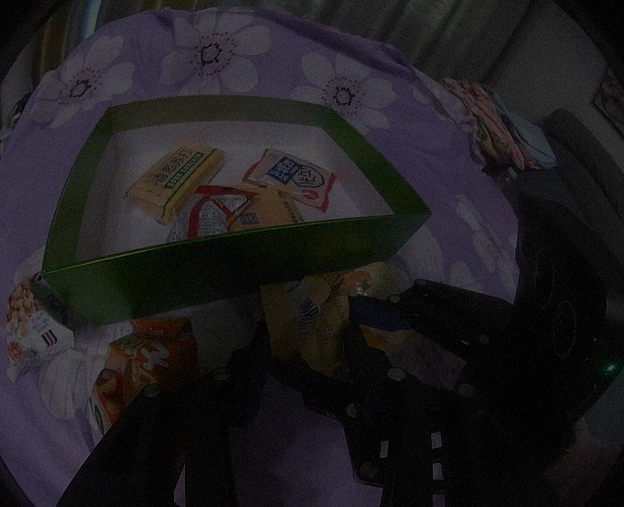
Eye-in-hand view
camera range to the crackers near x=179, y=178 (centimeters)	18.3
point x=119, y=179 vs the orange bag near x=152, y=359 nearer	orange bag near x=152, y=359
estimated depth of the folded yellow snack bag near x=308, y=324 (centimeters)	11.9
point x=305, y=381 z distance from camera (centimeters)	10.1
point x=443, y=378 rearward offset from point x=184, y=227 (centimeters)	2.5
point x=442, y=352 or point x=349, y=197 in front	point x=442, y=352
